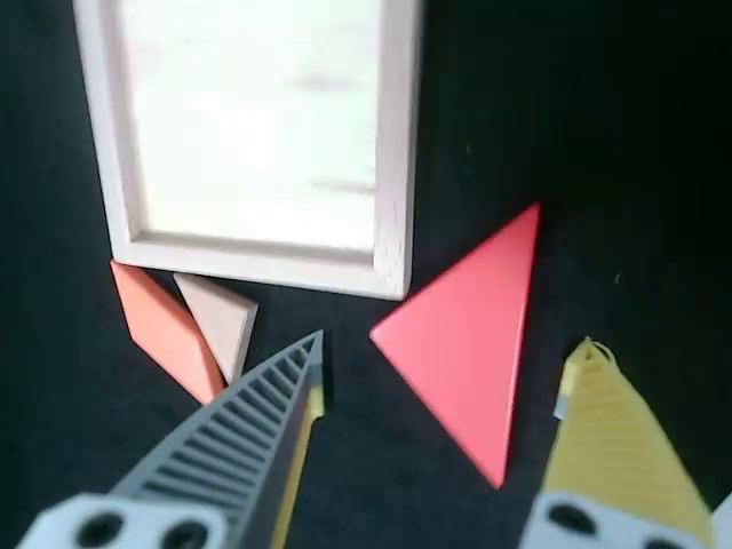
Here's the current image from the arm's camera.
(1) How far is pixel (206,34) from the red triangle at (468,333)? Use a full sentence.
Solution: Measured in 3D, the distance from pixel (206,34) to the red triangle at (468,333) is 129 millimeters.
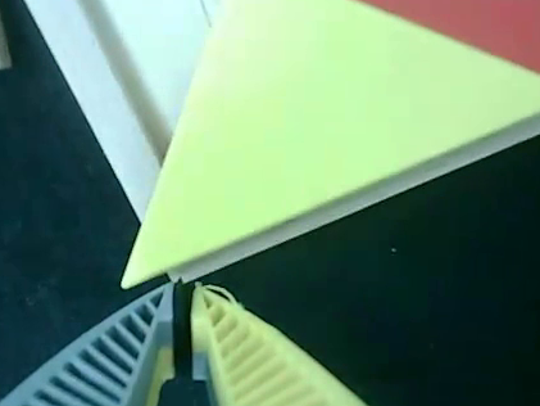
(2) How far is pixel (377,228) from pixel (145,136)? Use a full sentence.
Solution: Measured in 3D, the distance from pixel (377,228) to pixel (145,136) is 56 millimeters.
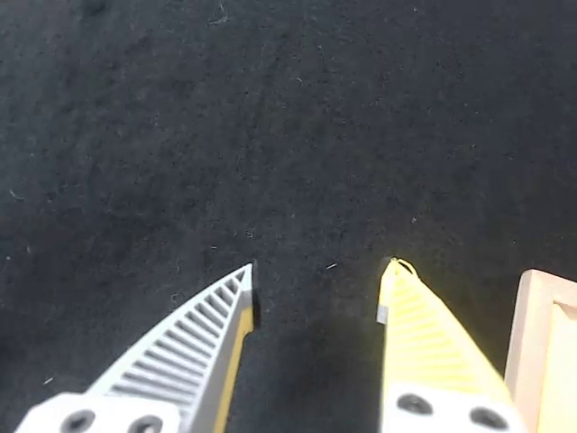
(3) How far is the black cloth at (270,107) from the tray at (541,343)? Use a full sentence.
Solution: Measured in 3D, the distance from the black cloth at (270,107) to the tray at (541,343) is 140 millimeters.
